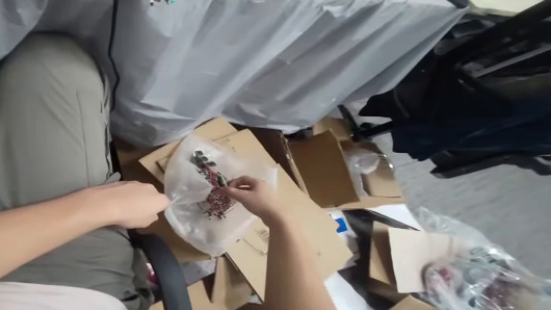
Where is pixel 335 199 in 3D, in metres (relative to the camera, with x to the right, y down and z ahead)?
(0.173, 0.186, 1.195)

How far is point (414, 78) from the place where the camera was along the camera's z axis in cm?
112.5

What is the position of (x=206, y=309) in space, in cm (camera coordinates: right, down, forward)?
(-16.3, 49.3, 80.6)

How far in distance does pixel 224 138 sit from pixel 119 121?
0.298 m

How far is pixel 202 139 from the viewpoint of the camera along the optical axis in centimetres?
82.4

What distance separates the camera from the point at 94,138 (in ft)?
1.260

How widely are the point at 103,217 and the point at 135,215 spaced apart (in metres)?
0.040

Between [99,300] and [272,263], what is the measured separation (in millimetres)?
270

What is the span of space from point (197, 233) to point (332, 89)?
1.861ft

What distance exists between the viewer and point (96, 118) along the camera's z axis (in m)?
0.400

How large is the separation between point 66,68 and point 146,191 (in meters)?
0.238

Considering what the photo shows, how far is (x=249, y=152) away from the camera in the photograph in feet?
2.941

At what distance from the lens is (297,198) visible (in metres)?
0.936

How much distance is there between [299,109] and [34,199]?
761 millimetres

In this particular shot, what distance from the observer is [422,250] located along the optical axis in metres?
1.438

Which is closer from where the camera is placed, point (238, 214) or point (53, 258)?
point (53, 258)

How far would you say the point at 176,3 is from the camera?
351 millimetres

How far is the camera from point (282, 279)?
48.5 cm

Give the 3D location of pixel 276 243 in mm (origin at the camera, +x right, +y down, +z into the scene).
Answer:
(-3, 180, 545)
